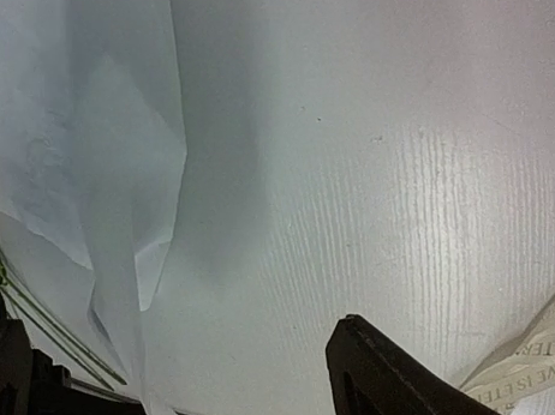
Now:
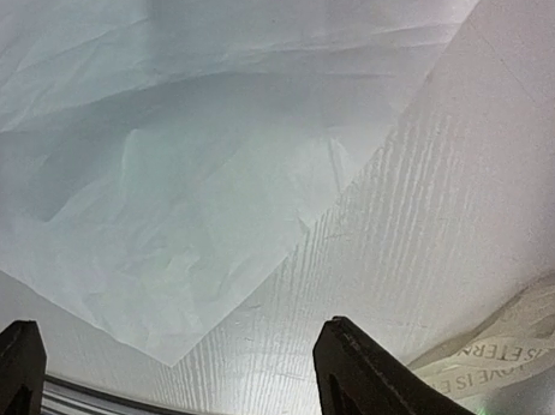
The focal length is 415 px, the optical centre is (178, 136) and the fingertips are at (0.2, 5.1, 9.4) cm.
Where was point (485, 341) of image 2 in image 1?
[532, 340]
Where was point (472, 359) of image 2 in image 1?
[522, 358]
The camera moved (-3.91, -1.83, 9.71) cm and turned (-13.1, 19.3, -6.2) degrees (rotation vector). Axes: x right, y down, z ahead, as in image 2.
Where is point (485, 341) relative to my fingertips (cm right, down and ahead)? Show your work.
Same point in image 1: (532, 340)
Lens distortion: too large to triangulate
Estimated depth ≈ 18.3 cm
Right of the camera ≈ 18.8 cm
Down from the camera ≈ 12.5 cm
Offset = (right, down, depth) − fingertips = (18.8, 12.5, 18.3) − (0.2, 5.1, 9.4) = (18.6, 7.4, 8.9) cm
Between the fingers? no
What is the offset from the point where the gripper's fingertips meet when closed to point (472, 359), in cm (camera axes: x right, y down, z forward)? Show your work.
Same point in image 1: (522, 358)
Lens distortion: too large to triangulate
Estimated depth ≈ 18.3 cm
Right of the camera ≈ 18.0 cm
Down from the camera ≈ 13.6 cm
Offset = (right, down, depth) − fingertips = (18.0, 13.6, 18.3) − (0.2, 5.1, 9.4) = (17.8, 8.5, 8.9) cm
Between the fingers? no
